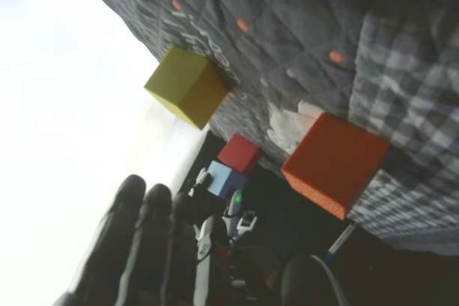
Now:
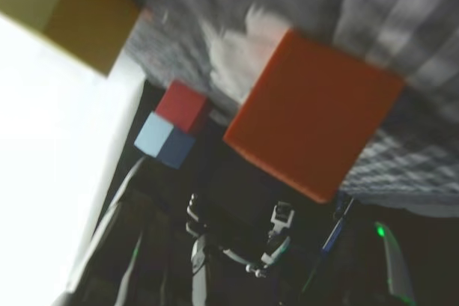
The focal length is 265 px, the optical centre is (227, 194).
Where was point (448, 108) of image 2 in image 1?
[415, 158]
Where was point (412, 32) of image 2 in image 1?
[383, 120]
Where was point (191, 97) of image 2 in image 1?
[245, 147]
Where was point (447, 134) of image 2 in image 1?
[423, 174]
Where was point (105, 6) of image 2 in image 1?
[210, 89]
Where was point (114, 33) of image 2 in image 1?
[211, 103]
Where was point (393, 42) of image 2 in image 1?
[376, 123]
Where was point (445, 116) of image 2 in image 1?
[416, 163]
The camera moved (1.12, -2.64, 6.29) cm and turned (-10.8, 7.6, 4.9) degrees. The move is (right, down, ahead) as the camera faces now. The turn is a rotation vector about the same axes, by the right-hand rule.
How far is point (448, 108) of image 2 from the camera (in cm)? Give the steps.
Match in image 1: (415, 158)
Lens distortion: too large to triangulate
Estimated depth ≈ 7.6 cm
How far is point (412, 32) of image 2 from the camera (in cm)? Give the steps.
Match in image 1: (383, 120)
Lens distortion: too large to triangulate
Estimated depth ≈ 5.8 cm
